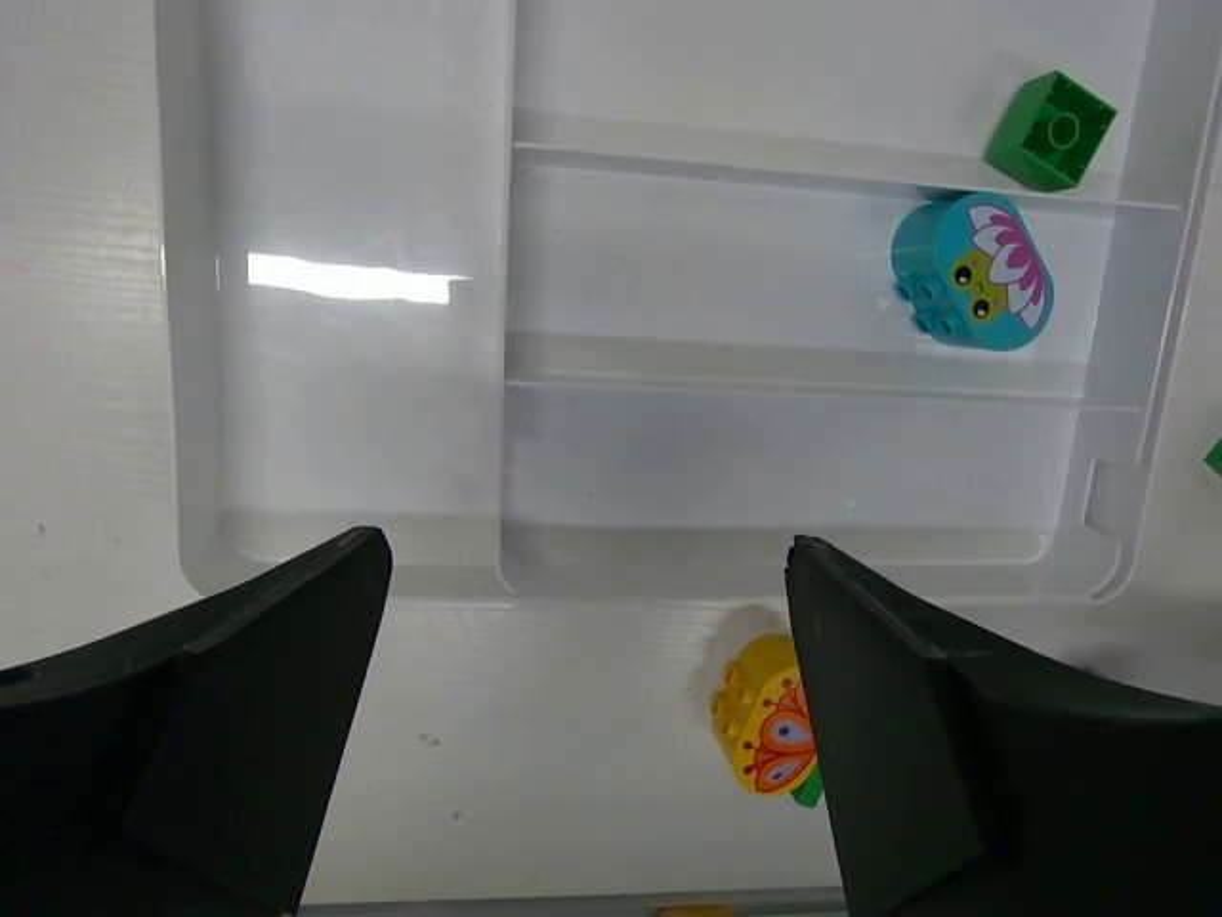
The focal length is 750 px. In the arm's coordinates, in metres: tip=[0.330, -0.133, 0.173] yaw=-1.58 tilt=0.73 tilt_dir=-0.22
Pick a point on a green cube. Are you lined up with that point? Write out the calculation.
Green cube: at (1051, 134)
Where the gripper would land if lowered vertically: (525, 438)
Error right in the picture ≈ 0.203 m
Error up in the picture ≈ 0.120 m
Picture right, in the arm's axes = (cos(yaw), sin(yaw)) = (cos(-1.58), sin(-1.58)) = (-0.009, -1.000)
Picture up, in the arm's axes = (-sin(yaw), cos(yaw)) = (1.000, -0.009)
Move = error right × picture right + error up × picture up = 0.203 × (-0.009, -1.000) + 0.120 × (1.000, -0.009) = (0.118, -0.204) m
Target = tip + move = (0.330, -0.133) + (0.118, -0.204) = (0.448, -0.337) m
Distance to move = √(0.118² + (-0.204)²) = 0.236 m
Lined up (within 0.02 m)? 0.236 ≥ 0.02, so no
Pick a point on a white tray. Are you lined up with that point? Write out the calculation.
White tray: at (694, 381)
Where the gripper would land if lowered vertically: (525, 438)
Error right in the picture ≈ 0.069 m
Error up in the picture ≈ 0.023 m
Picture right, in the arm's axes = (cos(yaw), sin(yaw)) = (cos(-1.58), sin(-1.58)) = (-0.009, -1.000)
Picture up, in the arm's axes = (-sin(yaw), cos(yaw)) = (1.000, -0.009)
Move = error right × picture right + error up × picture up = 0.069 × (-0.009, -1.000) + 0.023 × (1.000, -0.009) = (0.022, -0.069) m
Target = tip + move = (0.330, -0.133) + (0.022, -0.069) = (0.352, -0.202) m
Distance to move = √(0.022² + (-0.069)²) = 0.072 m
Lined up (within 0.02 m)? 0.072 ≥ 0.02, so no
